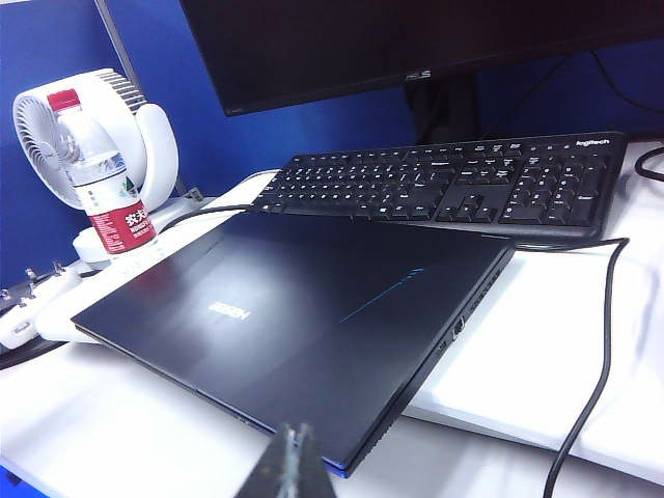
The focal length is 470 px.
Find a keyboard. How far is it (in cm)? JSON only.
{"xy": [533, 189], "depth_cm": 45.2}
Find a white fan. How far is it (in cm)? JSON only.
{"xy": [137, 125], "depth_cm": 73.1}
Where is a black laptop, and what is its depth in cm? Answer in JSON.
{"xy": [294, 321], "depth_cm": 36.6}
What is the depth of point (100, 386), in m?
0.488
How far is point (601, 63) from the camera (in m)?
0.539
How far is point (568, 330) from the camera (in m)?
0.317
